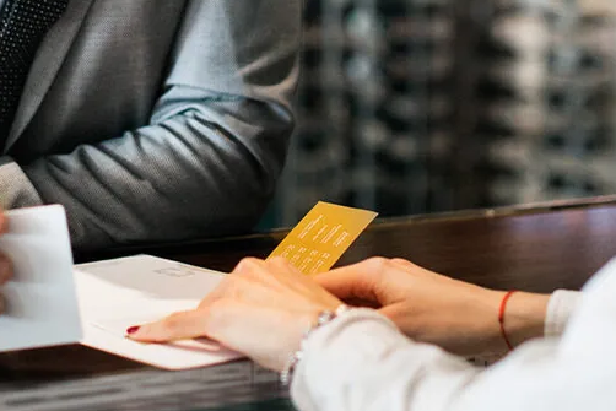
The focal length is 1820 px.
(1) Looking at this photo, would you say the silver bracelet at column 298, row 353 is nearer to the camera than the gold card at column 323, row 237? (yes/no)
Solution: Yes
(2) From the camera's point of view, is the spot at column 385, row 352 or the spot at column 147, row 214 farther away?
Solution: The spot at column 147, row 214
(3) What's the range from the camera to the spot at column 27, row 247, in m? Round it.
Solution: 1.3 meters
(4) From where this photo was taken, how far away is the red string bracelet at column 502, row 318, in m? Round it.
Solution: 1.5 meters
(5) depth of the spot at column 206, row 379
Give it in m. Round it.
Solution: 1.3 meters
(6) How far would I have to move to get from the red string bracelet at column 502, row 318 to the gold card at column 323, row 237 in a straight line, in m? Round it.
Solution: 0.2 meters
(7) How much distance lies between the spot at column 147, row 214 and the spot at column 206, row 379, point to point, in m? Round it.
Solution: 0.5 meters
